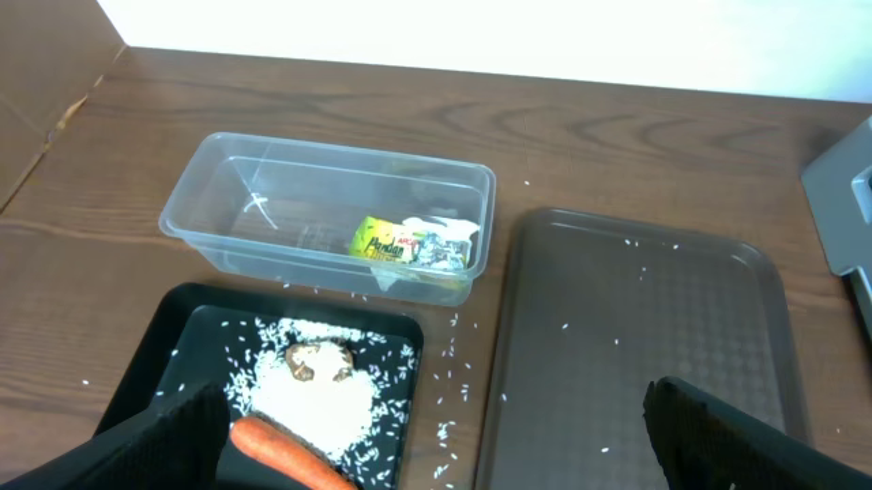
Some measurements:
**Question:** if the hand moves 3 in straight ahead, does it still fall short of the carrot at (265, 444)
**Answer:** Yes

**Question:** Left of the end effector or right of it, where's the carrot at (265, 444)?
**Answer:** left

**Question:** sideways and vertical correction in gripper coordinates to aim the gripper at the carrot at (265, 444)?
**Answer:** Left: 6.1 in, then down: 10.3 in

